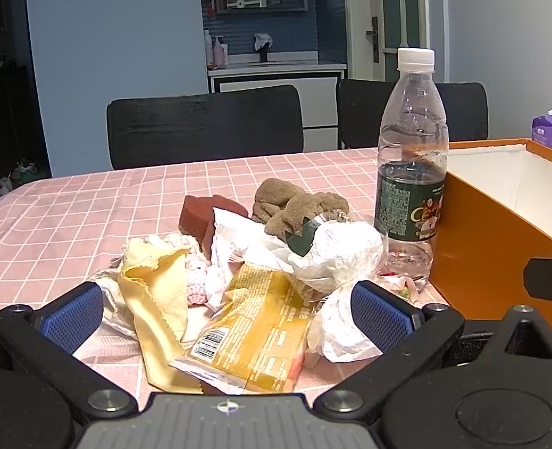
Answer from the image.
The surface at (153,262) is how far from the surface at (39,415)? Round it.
26 centimeters.
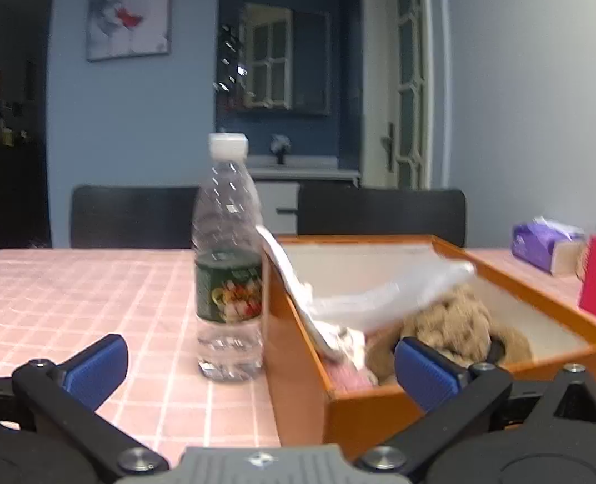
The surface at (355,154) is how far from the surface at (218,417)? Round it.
209 centimeters.
